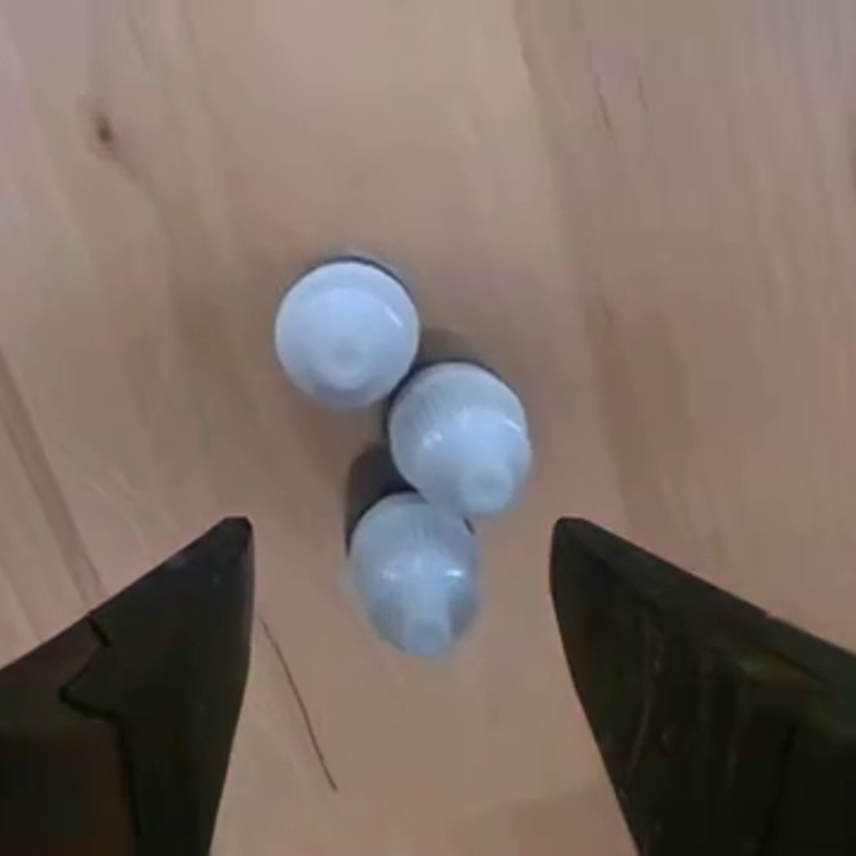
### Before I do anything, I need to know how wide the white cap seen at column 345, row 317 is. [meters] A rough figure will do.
0.02

